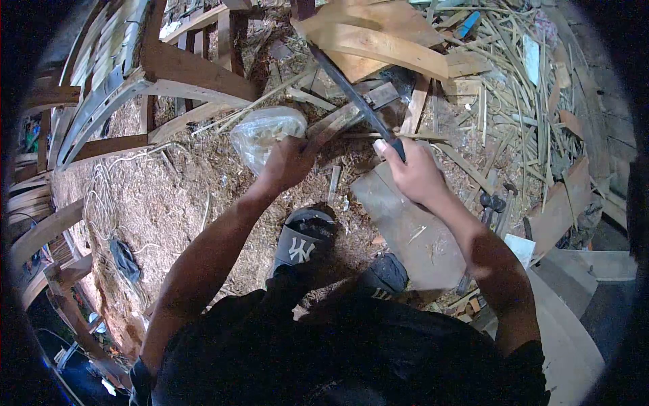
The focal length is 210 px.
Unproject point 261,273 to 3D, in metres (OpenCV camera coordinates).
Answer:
(-0.186, 0.179, 0.545)

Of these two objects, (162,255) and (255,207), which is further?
(162,255)

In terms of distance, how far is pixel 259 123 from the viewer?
1.147 ft

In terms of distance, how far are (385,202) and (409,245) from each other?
0.121m

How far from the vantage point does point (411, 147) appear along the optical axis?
0.934 feet

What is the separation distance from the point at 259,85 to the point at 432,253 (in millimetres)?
566

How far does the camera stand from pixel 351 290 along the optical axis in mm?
518

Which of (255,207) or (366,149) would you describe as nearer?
(255,207)

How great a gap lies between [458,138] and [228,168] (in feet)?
1.760

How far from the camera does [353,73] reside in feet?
0.987

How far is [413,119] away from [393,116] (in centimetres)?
5.0

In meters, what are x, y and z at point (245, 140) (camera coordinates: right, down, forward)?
(-0.168, -0.142, 0.389)

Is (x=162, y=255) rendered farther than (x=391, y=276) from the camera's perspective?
Yes

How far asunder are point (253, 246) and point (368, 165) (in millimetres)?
355

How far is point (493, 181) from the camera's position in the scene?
1.360ft

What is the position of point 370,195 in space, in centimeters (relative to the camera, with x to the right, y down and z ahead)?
(9.1, -2.9, 43.2)

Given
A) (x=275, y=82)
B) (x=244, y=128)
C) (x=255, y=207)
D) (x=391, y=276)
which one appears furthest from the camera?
(x=391, y=276)

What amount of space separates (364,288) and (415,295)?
0.157 meters

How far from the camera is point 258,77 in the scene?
1.259ft

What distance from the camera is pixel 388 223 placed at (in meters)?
0.446

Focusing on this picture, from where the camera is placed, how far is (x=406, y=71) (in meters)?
0.346

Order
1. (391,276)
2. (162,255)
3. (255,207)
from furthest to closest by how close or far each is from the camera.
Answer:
(162,255) → (391,276) → (255,207)

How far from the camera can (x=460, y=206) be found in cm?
26.8
